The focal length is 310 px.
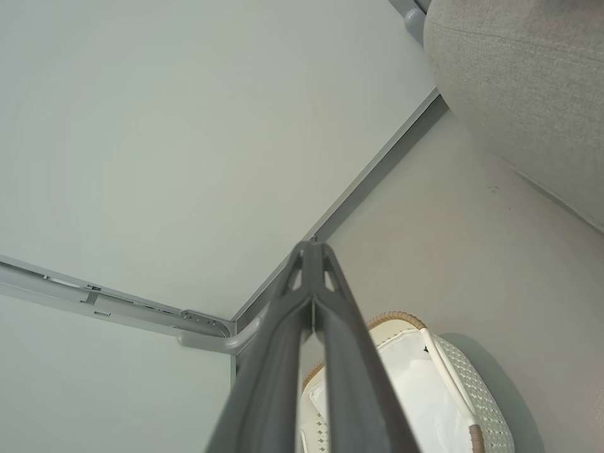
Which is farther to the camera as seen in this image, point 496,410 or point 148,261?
point 148,261

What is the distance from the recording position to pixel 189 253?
838 millimetres

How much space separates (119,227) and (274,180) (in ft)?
1.300

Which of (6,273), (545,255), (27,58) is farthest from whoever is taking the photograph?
(6,273)

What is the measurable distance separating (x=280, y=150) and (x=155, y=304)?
1.987 feet

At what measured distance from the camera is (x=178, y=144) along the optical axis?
0.662m

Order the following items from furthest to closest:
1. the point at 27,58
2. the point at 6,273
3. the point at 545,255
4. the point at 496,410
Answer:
the point at 6,273
the point at 27,58
the point at 545,255
the point at 496,410

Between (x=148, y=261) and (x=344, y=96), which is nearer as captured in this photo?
(x=344, y=96)

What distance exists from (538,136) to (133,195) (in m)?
0.746

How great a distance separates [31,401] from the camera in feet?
1.835

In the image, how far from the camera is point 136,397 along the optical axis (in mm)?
683

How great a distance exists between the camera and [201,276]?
0.895m

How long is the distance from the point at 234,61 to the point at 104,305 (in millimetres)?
698

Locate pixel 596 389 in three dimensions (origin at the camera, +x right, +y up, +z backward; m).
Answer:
(0.345, -0.191, -0.345)

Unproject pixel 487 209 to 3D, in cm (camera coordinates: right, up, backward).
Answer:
(33.0, 3.0, -54.7)

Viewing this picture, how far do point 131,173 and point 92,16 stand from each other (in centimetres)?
29.8

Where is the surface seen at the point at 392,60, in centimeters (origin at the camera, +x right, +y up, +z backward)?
(18.6, 34.1, -62.9)

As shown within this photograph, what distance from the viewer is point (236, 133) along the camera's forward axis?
0.669 metres

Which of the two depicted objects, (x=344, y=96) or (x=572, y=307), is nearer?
(x=572, y=307)

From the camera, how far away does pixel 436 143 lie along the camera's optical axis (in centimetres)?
71.1

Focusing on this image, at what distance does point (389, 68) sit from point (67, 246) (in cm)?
86.2

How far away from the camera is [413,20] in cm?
57.8

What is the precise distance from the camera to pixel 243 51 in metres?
0.580
